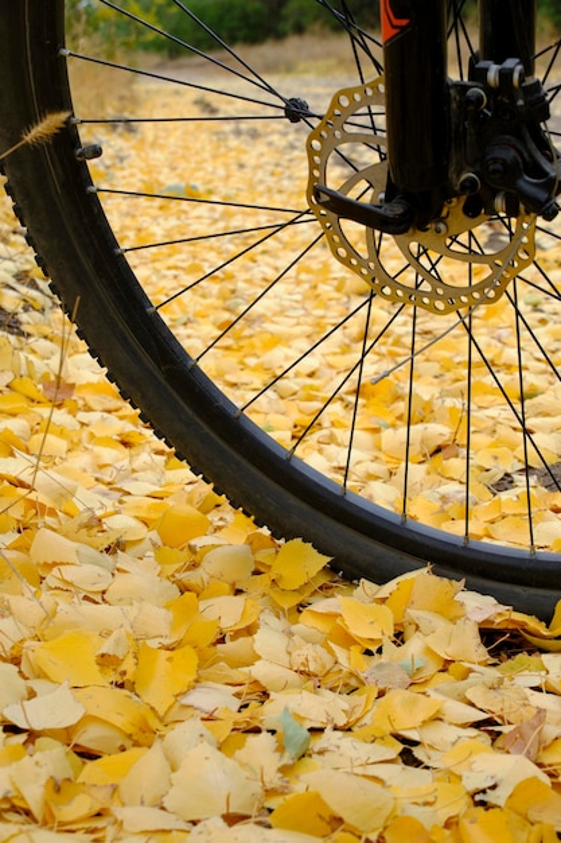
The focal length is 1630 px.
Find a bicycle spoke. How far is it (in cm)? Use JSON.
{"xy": [170, 80], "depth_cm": 105.3}
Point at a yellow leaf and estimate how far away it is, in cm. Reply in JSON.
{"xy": [211, 787], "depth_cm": 87.9}
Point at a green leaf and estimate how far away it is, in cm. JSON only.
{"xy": [293, 735], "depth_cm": 92.8}
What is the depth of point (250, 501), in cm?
110.4
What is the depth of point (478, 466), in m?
1.36
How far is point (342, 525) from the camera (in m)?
1.10
